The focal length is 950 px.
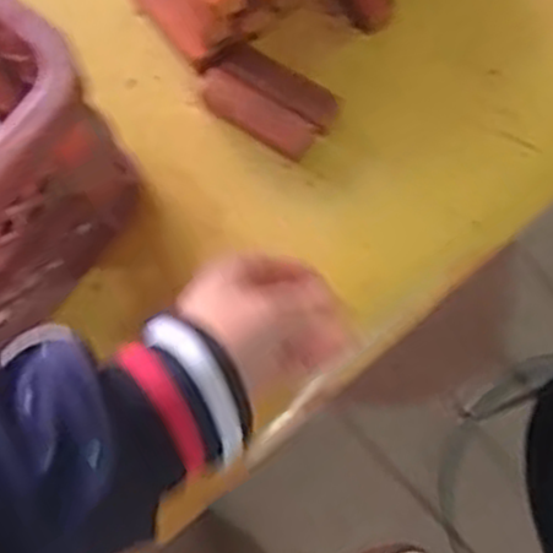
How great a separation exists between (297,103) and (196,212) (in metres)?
0.10

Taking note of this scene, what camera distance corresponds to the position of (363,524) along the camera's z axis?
4.002ft

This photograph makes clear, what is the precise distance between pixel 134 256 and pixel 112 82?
0.392ft

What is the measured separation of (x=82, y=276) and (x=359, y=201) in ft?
0.59

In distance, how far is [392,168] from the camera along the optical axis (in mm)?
608

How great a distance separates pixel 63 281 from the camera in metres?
0.59

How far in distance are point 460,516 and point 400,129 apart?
0.73 metres

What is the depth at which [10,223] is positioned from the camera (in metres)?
0.50

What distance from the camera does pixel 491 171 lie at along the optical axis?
60.6 cm

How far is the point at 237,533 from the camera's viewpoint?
119.7 cm

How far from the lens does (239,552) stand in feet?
3.92

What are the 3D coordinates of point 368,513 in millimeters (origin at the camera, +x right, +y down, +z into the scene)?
(118, 300, 1223)

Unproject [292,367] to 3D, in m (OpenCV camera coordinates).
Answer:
(0.008, 0.043, 0.460)

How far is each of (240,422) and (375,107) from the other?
0.27 m

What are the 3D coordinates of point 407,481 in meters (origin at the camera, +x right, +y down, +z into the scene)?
(0.169, 0.262, 1.228)

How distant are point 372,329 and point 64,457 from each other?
28.6cm

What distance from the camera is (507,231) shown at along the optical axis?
0.61 metres

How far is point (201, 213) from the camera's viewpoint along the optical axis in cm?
61.6
